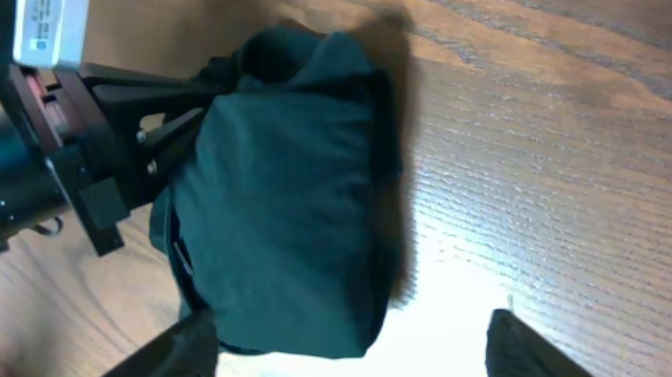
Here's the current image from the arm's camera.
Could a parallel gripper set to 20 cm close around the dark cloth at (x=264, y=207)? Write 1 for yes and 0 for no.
1
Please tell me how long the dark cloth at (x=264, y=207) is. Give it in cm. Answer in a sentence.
That's around 17.7 cm.
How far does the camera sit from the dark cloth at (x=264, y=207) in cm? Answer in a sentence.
The depth is 21.6 cm.
